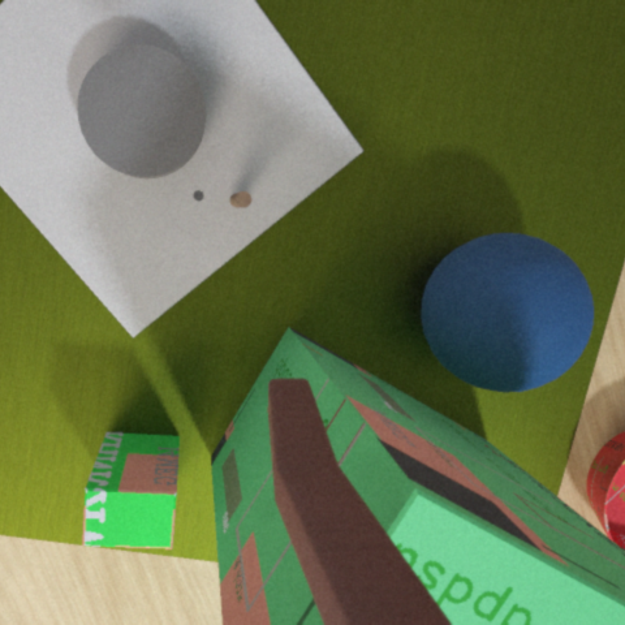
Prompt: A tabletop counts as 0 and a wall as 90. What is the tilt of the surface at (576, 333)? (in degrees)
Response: 26

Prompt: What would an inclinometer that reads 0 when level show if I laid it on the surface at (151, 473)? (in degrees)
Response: 90

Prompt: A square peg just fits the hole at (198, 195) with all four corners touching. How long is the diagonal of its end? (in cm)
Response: 0.4

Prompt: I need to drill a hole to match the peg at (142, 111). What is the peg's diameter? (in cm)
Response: 4.7

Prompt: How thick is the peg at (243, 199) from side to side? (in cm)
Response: 0.6

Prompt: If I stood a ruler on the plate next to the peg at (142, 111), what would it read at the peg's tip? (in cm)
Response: 1.6

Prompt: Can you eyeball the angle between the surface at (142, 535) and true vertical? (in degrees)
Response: 90

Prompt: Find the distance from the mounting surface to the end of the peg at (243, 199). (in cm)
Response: 3.6

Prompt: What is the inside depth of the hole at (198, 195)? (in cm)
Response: 0.4

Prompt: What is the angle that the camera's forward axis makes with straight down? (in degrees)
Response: 15

